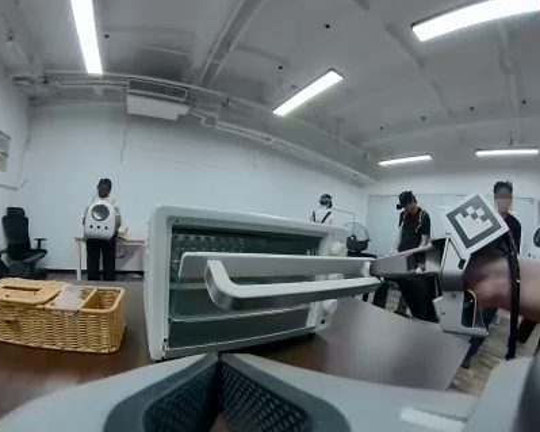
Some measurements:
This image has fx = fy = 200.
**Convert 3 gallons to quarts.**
3 gallons equals 12 quarts.

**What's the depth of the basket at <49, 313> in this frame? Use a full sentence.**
The camera sees the basket at <49, 313> at a depth of 187 millimetres.

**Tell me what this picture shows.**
A wide-angle view of a white-walled room shows an appliance and a woven container on a table, with several people standing in the background.

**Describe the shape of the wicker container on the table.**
It is roughly rectangular, like a shallow box.

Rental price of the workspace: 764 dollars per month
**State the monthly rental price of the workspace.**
764 dollars

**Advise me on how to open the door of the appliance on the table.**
Grip the handle on its front and pull it gently outward and down, keeping the appliance steady.

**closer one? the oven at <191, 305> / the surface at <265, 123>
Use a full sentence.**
In this photo, of the oven at <191, 305> and the surface at <265, 123>, the one closer to the camera is the oven at <191, 305>.

